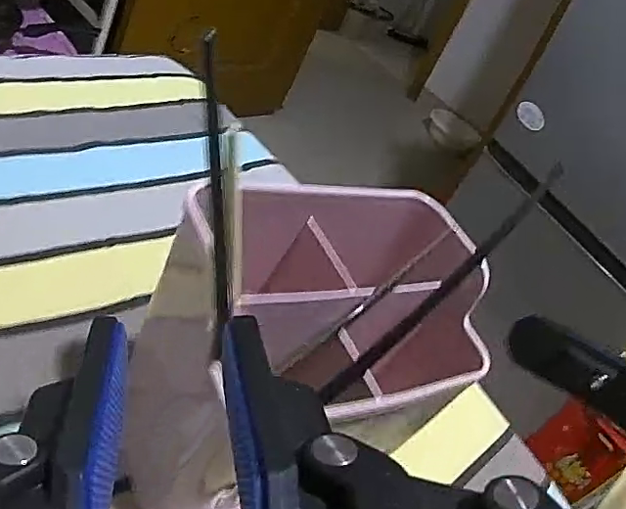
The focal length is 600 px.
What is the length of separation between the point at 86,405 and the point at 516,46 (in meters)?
3.001

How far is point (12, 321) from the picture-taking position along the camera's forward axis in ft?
0.990

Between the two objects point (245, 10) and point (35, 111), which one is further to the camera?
point (245, 10)

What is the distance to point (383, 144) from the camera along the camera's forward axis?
8.274 ft

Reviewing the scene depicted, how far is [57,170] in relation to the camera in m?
0.408

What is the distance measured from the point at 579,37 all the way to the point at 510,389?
71.1cm

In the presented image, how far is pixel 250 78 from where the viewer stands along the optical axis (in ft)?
6.561

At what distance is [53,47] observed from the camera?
125.8cm

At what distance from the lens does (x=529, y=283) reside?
1155 millimetres

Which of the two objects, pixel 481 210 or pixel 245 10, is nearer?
pixel 481 210

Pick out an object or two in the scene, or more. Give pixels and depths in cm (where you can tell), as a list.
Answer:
- black chopstick [214,180]
- pink divided utensil holder [393,239]: 32.5 cm

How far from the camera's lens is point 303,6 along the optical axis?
192.5 cm

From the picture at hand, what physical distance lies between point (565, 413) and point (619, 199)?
52.6 cm

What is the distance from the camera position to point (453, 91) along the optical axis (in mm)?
3014

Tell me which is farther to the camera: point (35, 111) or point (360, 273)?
point (35, 111)

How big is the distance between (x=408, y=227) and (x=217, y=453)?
15.9cm

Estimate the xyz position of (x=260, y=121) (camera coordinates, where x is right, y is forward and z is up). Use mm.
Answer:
(-187, 2169, 485)

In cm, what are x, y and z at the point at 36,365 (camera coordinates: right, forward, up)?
(-14.3, 29.1, -6.2)
